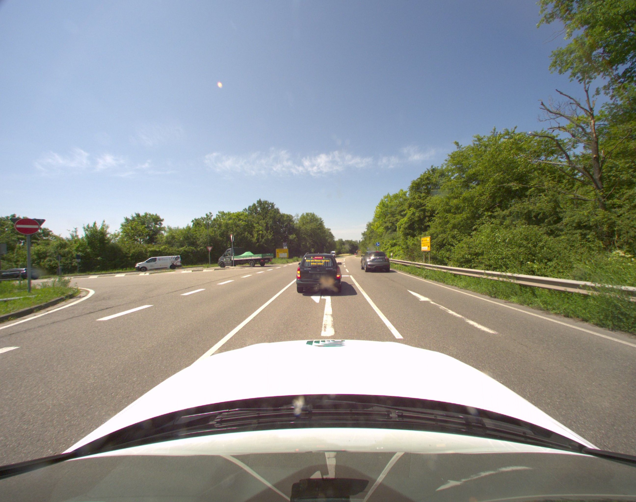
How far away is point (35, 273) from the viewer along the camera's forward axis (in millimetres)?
28673

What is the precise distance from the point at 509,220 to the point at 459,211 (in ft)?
11.6

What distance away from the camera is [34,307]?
259 inches

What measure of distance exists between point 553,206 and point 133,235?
5180cm

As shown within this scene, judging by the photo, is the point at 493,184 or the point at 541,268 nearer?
the point at 541,268

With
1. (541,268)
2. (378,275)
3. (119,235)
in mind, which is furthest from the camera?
(119,235)

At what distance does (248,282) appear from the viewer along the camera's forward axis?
12.0 metres

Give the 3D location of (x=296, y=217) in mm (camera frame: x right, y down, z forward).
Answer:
(-8470, -10169, 76044)

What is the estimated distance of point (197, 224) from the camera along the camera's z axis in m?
49.1

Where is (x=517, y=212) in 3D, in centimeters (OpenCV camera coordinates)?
(852, -159, 1041)

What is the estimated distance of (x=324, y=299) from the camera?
781 cm

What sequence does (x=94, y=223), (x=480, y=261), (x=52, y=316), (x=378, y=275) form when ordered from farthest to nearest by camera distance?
1. (x=94, y=223)
2. (x=378, y=275)
3. (x=480, y=261)
4. (x=52, y=316)

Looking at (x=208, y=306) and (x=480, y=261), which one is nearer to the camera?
(x=208, y=306)

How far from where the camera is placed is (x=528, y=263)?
809 cm

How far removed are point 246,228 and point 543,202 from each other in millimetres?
57118

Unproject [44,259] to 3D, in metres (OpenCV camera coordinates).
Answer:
(-38.89, 1.38, 33.30)

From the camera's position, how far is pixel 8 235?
34248 mm

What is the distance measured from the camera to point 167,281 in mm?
13612

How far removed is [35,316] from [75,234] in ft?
157

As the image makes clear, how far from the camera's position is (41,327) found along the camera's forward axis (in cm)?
499

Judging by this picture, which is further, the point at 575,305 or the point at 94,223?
the point at 94,223

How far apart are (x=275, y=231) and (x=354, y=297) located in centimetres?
5396

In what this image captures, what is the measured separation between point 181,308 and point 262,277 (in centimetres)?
752
